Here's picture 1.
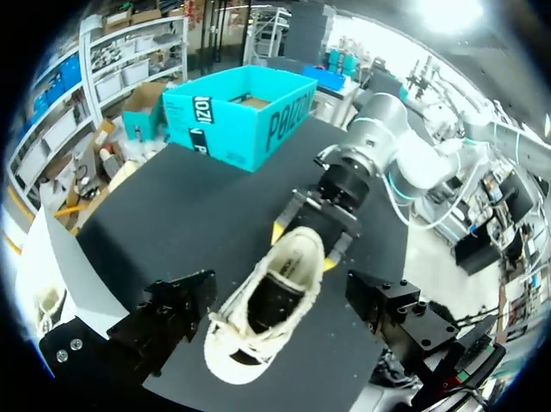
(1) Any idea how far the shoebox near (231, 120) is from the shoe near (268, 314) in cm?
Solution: I'd say 32.1 centimetres.
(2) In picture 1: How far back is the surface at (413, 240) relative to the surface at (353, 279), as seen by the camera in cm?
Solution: Just about 129.9 centimetres.
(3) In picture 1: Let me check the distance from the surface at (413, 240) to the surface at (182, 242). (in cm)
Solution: Approximately 182.5 centimetres.
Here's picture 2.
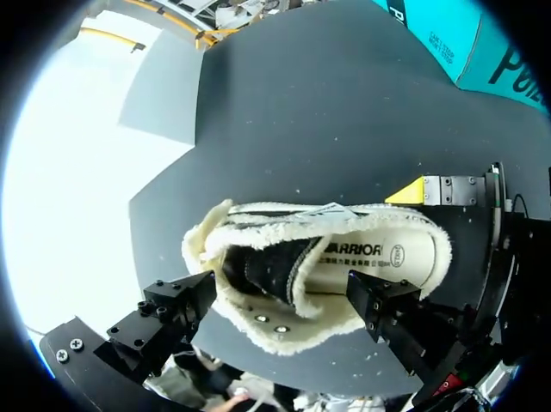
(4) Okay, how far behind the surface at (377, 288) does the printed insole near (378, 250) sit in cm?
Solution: Roughly 5.4 centimetres farther from the camera.
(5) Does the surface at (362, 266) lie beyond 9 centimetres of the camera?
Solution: yes
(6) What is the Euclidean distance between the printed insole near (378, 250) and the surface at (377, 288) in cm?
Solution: ~6.2 centimetres
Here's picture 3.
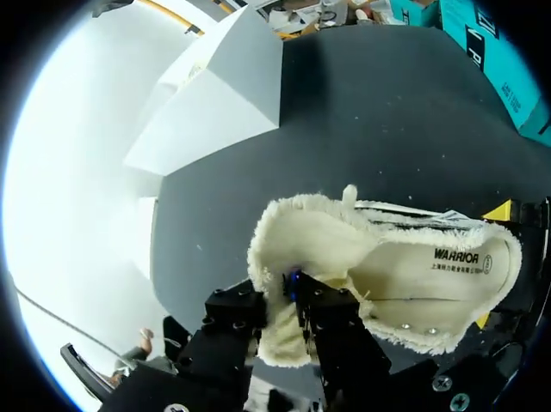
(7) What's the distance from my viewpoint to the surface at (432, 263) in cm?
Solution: Maybe 11.4 centimetres.
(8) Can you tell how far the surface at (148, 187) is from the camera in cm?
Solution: The surface at (148, 187) sits about 99.6 centimetres away.
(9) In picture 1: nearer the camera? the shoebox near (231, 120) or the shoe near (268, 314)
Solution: That would be the shoe.
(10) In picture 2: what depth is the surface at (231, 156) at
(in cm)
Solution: 22.9 centimetres or so.
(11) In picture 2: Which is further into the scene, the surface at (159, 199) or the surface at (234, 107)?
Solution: I'd go with the surface at (159, 199).
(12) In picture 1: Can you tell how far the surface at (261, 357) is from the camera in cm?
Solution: Looks like 16.6 centimetres.
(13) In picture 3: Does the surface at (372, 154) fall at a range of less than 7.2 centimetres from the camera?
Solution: no
